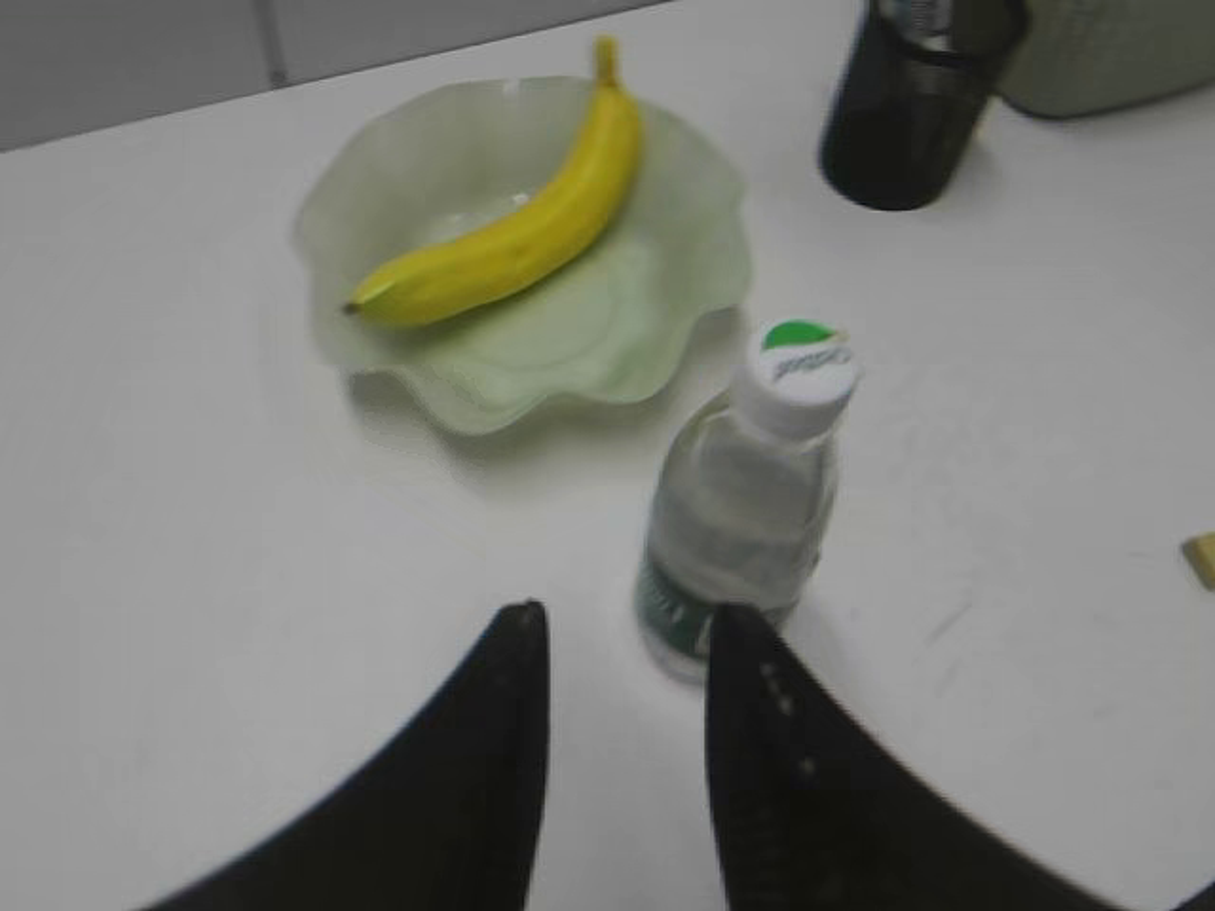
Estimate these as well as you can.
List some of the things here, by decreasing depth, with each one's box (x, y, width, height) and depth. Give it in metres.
1. gray object: [1002, 0, 213, 118]; 0.536 m
2. pale green bowl: [296, 78, 454, 357]; 0.471 m
3. black cylindrical container: [820, 0, 209, 211]; 0.462 m
4. yellow banana: [346, 36, 296, 290]; 0.429 m
5. yellow wooden object: [1183, 533, 32, 57]; 0.402 m
6. clear bottle: [634, 319, 224, 360]; 0.275 m

